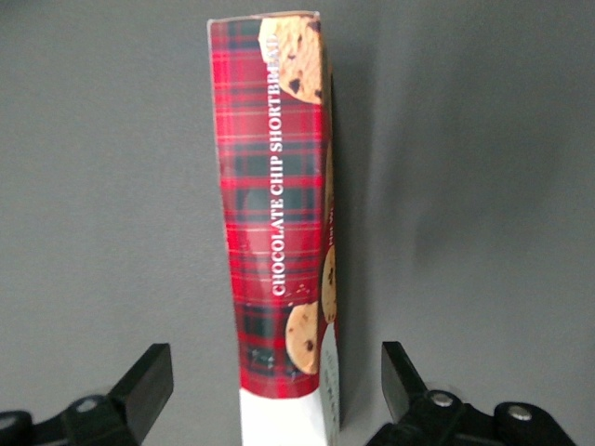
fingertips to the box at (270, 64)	0.116 m.
